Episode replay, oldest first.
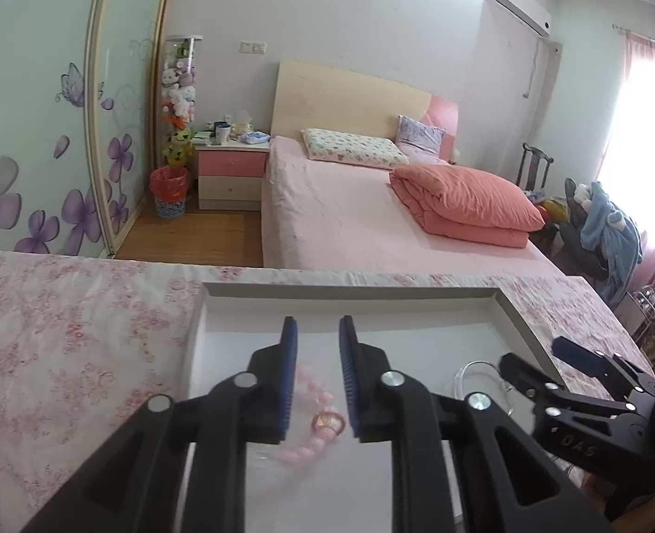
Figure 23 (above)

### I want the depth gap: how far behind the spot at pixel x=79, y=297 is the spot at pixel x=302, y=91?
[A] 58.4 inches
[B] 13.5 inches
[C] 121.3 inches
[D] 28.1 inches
[A]

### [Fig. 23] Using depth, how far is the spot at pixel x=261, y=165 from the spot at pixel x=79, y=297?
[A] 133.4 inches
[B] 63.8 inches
[B]

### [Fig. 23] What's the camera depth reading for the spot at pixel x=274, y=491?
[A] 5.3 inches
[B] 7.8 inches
[A]

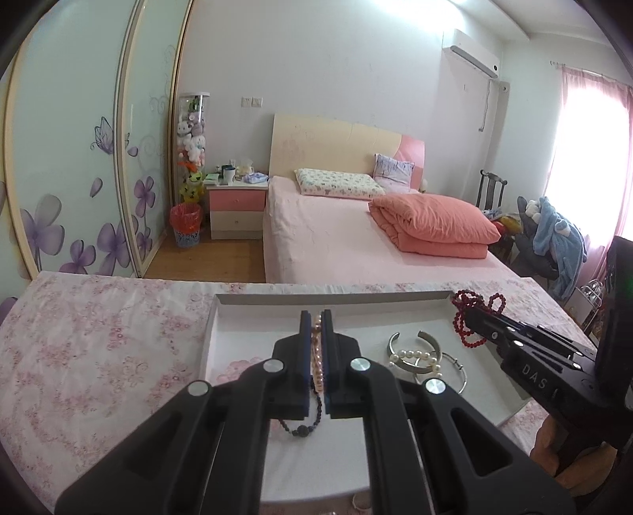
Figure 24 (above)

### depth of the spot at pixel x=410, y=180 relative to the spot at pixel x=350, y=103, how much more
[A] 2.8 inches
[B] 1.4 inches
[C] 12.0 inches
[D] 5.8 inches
[C]

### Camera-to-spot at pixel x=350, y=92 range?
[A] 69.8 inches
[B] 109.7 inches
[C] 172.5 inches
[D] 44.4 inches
[A]

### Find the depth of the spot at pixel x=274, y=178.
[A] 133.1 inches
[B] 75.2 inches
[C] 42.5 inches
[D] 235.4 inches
[B]

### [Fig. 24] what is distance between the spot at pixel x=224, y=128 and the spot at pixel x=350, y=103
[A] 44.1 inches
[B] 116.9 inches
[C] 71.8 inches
[A]

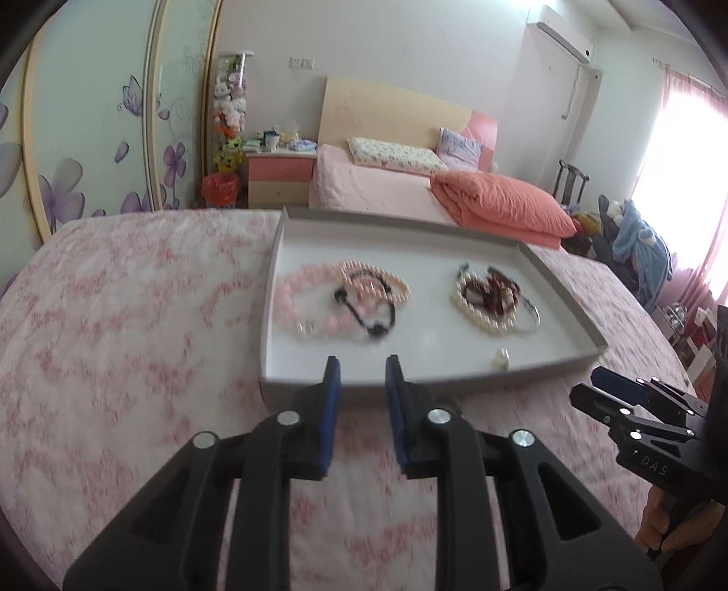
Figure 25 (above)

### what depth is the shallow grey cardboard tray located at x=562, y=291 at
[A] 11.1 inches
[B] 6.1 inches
[A]

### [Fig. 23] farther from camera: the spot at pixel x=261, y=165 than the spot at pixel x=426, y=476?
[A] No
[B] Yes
[B]

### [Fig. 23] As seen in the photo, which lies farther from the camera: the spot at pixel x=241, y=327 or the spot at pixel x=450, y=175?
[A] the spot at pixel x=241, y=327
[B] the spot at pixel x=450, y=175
[B]

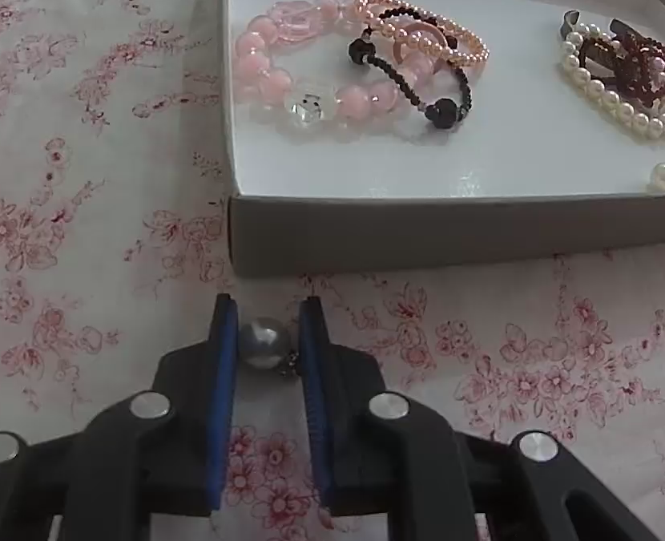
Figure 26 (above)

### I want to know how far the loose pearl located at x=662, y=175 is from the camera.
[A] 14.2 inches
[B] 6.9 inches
[B]

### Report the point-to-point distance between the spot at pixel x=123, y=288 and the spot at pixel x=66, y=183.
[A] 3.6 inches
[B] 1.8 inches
[B]

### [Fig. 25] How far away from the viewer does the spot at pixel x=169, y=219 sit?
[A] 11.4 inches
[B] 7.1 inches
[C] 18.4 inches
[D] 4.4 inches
[A]

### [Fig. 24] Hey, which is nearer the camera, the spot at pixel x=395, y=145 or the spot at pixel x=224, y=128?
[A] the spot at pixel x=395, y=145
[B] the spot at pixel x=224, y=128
[B]

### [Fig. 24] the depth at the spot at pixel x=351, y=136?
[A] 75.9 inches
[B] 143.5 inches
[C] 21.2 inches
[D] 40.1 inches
[A]

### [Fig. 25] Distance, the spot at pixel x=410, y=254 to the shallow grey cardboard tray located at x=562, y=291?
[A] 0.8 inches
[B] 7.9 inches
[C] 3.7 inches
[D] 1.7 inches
[B]

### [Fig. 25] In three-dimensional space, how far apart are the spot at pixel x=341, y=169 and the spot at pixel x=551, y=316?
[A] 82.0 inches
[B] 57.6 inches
[B]

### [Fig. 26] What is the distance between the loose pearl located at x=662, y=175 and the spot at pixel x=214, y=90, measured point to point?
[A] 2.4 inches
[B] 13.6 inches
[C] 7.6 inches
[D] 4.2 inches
[C]

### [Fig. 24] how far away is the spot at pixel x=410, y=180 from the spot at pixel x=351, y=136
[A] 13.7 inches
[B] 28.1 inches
[B]

